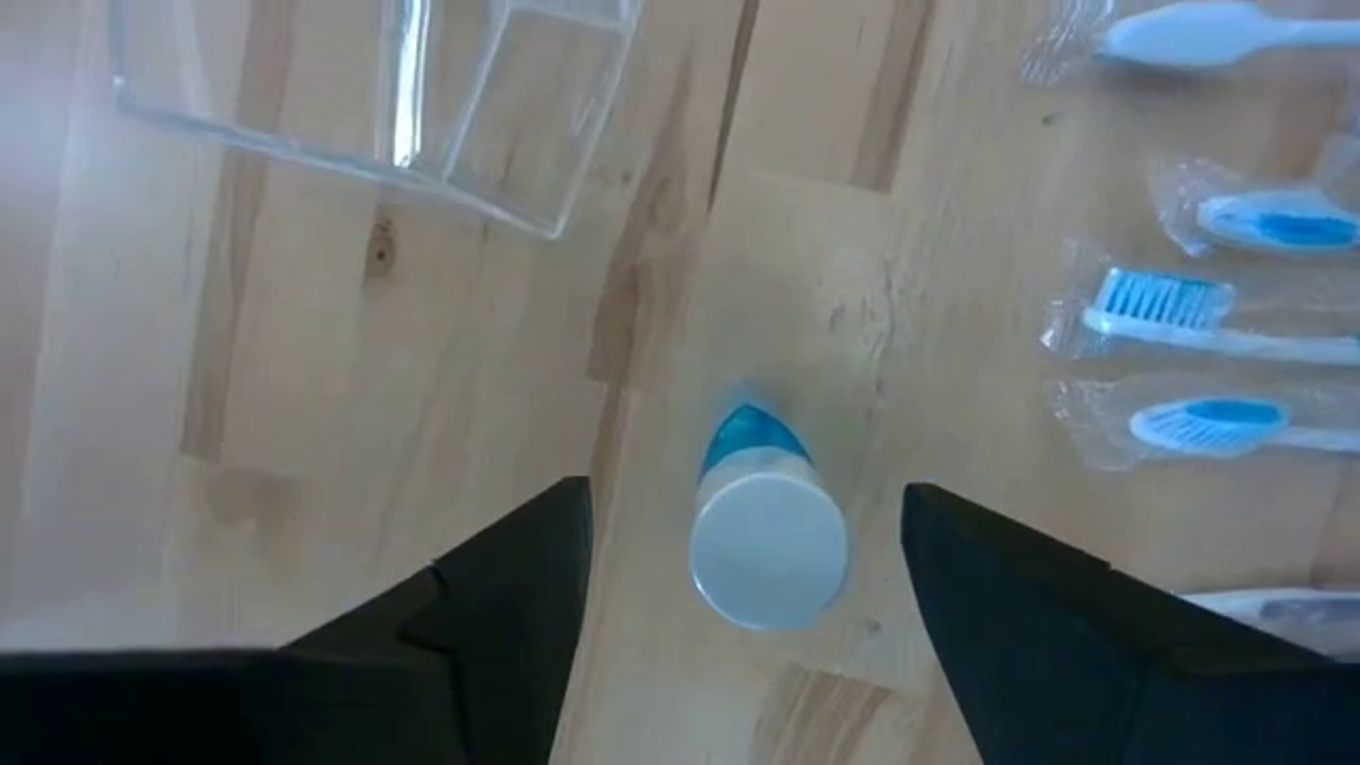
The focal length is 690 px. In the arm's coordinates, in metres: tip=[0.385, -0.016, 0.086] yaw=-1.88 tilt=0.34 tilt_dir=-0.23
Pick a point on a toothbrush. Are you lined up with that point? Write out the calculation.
Toothbrush: at (1163, 309)
Spot straight below the gripper: (731, 450)
Offset right in the image ≈ 0.124 m
Offset up in the image ≈ 0.041 m
Image right, in the arm's axes = (cos(yaw), sin(yaw)) = (cos(-1.88), sin(-1.88)) = (-0.304, -0.953)
Image up, in the arm's axes = (-sin(yaw), cos(yaw)) = (0.953, -0.304)
Move = offset right × image right + offset up × image up = 0.124 × (-0.304, -0.953) + 0.041 × (0.953, -0.304) = (0.001, -0.131) m
New position = tip + move = (0.385, -0.016) + (0.001, -0.131) = (0.386, -0.147) m
Distance to move = √(0.001² + (-0.131)²) = 0.131 m
Lined up (within 0.02 m)? 0.131 ≥ 0.02, so no
